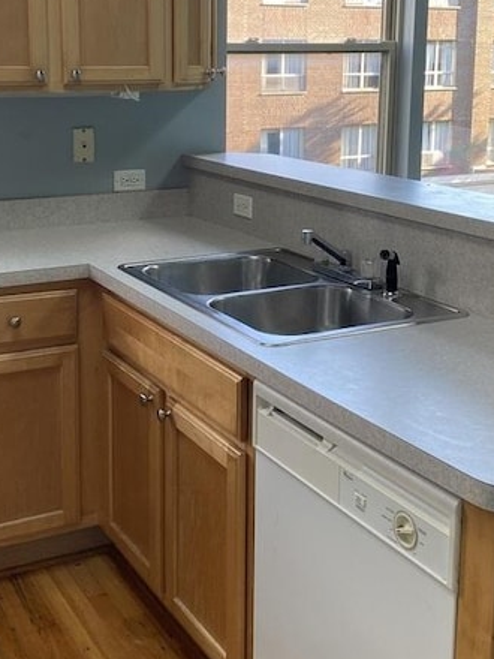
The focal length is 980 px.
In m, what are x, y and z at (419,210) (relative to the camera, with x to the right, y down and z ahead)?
(0.40, -0.28, 2.30)

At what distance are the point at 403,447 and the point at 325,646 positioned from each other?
19.5 inches

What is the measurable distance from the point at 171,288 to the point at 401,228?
0.58 metres

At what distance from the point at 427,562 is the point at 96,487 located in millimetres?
1470

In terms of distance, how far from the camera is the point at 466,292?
7.33 feet

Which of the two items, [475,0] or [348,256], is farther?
[475,0]

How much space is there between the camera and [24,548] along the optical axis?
113 inches

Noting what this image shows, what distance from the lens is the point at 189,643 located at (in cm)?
254

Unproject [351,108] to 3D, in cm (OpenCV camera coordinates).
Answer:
(41, -87, 383)

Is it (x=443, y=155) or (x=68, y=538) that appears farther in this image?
(x=443, y=155)

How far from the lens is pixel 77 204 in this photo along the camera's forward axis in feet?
10.3

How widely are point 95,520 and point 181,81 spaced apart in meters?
1.29

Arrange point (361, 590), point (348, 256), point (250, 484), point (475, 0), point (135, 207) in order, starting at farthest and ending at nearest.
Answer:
point (475, 0)
point (135, 207)
point (348, 256)
point (250, 484)
point (361, 590)

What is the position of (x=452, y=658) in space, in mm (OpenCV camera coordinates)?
(296, 472, 1496)

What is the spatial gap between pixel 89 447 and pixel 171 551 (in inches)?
19.3

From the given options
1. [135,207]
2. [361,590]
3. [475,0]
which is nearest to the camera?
[361,590]

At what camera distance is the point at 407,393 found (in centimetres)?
171

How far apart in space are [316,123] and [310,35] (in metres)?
0.34

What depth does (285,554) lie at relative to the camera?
74.9 inches

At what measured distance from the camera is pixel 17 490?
270cm

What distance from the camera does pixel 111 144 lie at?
10.4 feet

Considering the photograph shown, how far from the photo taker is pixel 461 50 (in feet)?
13.4

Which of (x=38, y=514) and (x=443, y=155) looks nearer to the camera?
(x=38, y=514)
